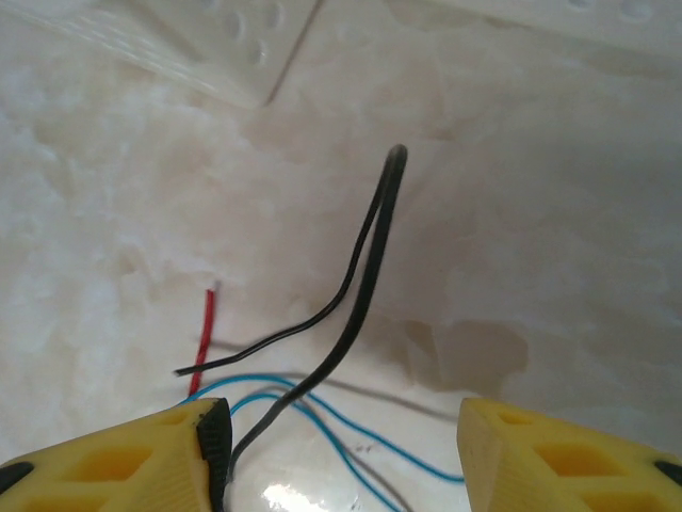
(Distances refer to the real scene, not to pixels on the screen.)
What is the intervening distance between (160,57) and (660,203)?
0.528ft

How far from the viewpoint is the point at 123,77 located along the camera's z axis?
0.664 ft

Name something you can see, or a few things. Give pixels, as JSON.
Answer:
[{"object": "folded black cable", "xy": [368, 267]}]

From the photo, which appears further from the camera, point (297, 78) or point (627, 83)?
point (297, 78)

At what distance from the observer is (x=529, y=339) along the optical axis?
0.131 metres

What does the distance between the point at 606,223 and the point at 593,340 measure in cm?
3.6

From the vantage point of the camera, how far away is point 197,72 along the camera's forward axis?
13.8 centimetres

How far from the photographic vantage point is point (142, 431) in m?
0.074

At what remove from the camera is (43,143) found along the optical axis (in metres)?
0.215

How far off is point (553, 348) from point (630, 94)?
83mm

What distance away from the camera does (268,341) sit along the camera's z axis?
15.9 centimetres

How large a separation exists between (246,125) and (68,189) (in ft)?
0.333

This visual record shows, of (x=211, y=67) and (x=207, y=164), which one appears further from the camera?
(x=207, y=164)

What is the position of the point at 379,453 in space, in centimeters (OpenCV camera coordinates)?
(1.3, 6.5, 14.1)

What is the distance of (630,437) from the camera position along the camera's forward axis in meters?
0.119

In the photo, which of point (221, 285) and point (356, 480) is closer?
point (356, 480)

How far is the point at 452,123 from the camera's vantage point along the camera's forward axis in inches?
5.80

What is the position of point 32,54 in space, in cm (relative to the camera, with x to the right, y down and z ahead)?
(-16.8, -11.2, 22.6)
